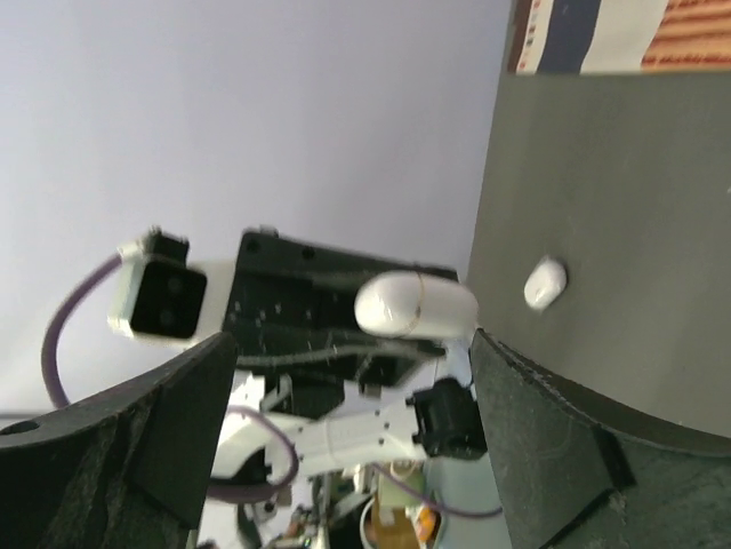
- What's the depth of point column 29, row 260 in this frame, in cm?
- 68.2 cm
- Depth of point column 588, row 345 from the viewer, in cm?
- 46.6 cm
- In terms of distance from the camera, does point column 604, row 404 exceed point column 321, row 78?
- No
